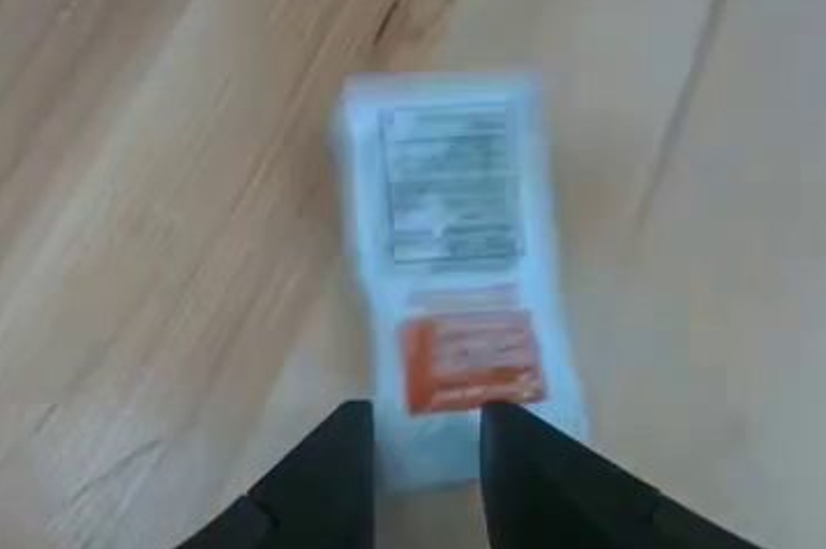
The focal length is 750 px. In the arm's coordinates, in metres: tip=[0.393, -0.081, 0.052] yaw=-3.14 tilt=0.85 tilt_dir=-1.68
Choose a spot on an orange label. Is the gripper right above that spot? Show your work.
Orange label: pixel (471, 361)
Going straight down, the gripper lands at: (429, 442)
Gap right in the image ≈ 0.006 m
Gap up in the image ≈ 0.012 m
Image right, in the arm's axes = (cos(yaw), sin(yaw)) = (cos(-3.14), sin(-3.14)) = (-1.000, -0.002)
Image up, in the arm's axes = (-sin(yaw), cos(yaw)) = (0.002, -1.000)
Move = gap right × image right + gap up × image up = 0.006 × (-1.000, -0.002) + 0.012 × (0.002, -1.000) = (-0.006, -0.012) m
Goal = tip + move = (0.393, -0.081) + (-0.006, -0.012) = (0.387, -0.093) m
Length of the move = √((-0.006)² + (-0.012)²) = 0.013 m
Lined up (within 0.02 m)? 0.013 < 0.02, so yes
